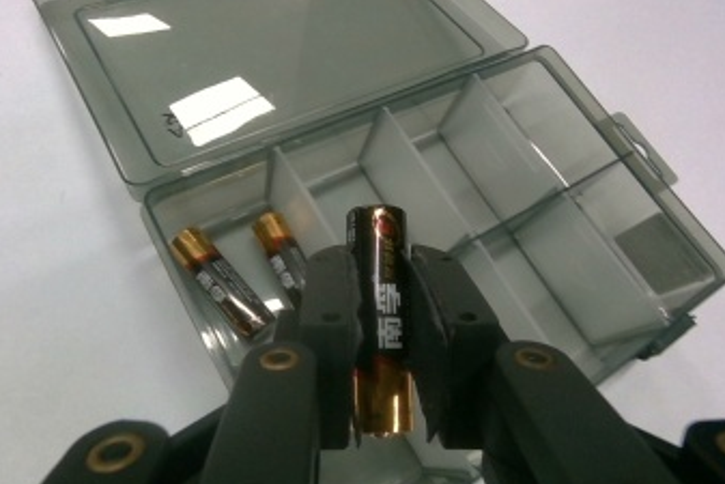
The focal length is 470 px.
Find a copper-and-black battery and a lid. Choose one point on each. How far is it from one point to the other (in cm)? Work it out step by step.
Copper-and-black battery: pixel (194, 252), depth ≈ 17.2 cm
Lid: pixel (207, 74), depth ≈ 22.2 cm
Difference in the image plane ≈ 8.6 cm
Depth difference = 22.2 - 17.2 = 5.0 cm
Distance = √(difference in the image plane² + depth difference²) = √(8.6² + 5.0²) = 9.9 cm
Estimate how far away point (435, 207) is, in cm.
18.1
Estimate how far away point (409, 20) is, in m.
0.262
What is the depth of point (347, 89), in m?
0.235
